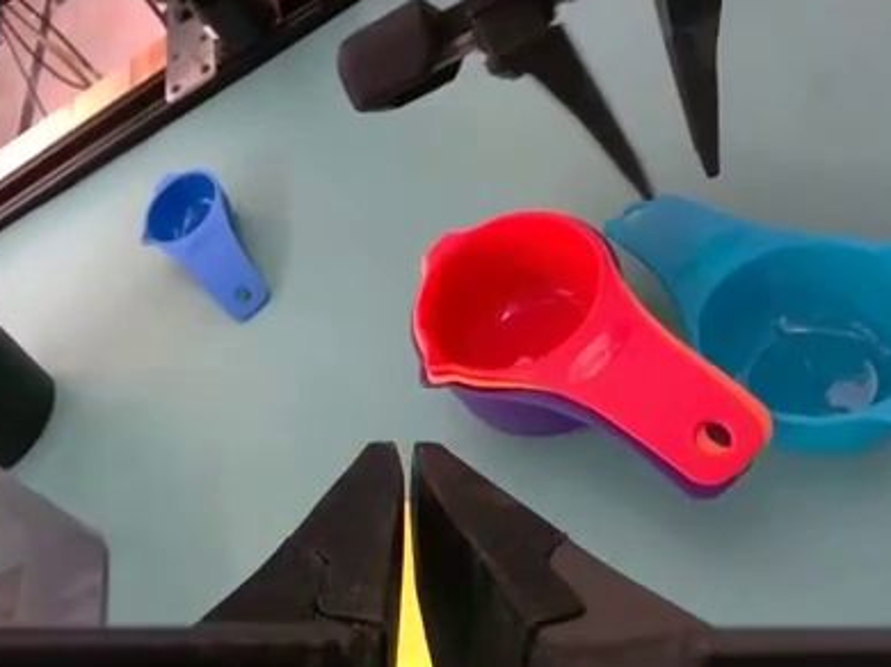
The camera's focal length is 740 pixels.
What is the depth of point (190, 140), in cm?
58.6
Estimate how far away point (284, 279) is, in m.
0.443
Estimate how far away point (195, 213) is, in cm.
50.6
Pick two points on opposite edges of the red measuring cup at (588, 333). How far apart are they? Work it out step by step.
Real size ≈ 13.0 cm
Edges: (424, 270), (754, 398)
Size in pixels = sqrt((754 - 424)^2 + (398 - 270)^2) = 354 px
